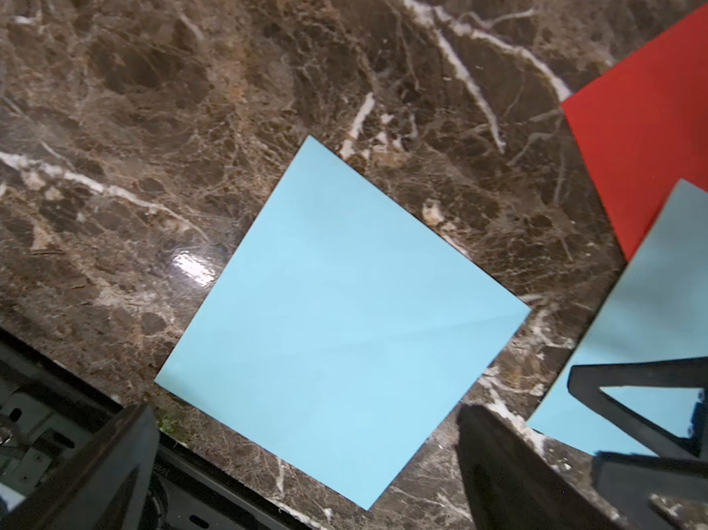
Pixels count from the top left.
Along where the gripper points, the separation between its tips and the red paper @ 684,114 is 15.3cm.
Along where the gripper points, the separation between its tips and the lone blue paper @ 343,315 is 11.5cm.
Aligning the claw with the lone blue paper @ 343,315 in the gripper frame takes 2.6cm to the right and 6.1cm down.
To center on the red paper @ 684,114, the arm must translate right.
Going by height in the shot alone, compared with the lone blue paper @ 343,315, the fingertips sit lower.
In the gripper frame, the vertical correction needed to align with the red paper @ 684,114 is 5.5cm up.
